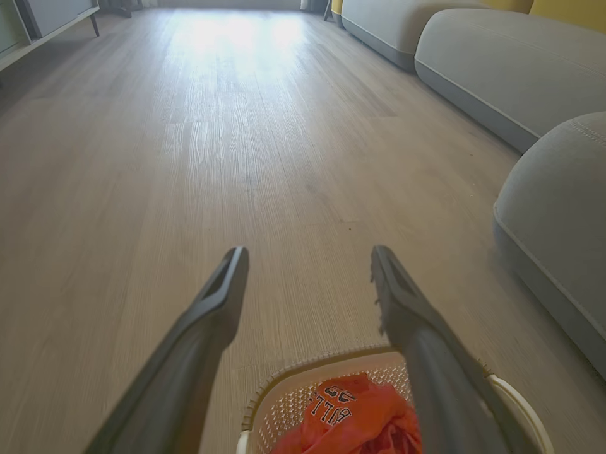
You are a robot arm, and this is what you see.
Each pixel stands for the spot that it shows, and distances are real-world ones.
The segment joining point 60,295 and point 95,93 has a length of 1061mm.
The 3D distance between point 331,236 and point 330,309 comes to 199mm.
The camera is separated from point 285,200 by 832mm.
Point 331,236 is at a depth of 735mm.
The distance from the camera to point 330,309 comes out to 593mm.
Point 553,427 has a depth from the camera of 445mm.
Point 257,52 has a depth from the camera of 1843mm.
